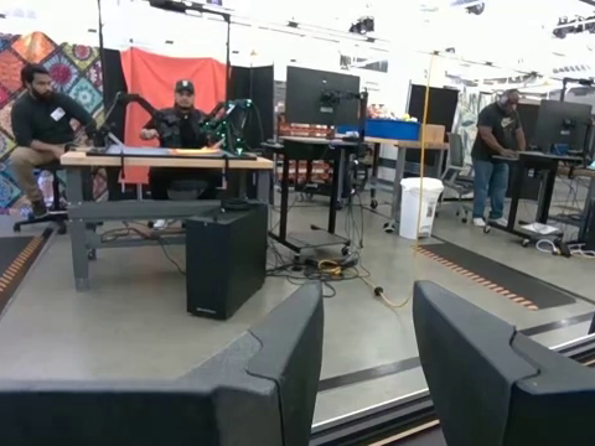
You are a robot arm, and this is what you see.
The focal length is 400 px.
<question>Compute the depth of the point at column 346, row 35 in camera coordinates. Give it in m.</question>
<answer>Maybe 4.50 meters.</answer>
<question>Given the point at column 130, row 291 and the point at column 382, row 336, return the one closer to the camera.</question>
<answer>Pretty sure it's the point at column 382, row 336.</answer>
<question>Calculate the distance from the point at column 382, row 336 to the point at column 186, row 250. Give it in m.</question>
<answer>About 1.05 meters, straight-line.</answer>
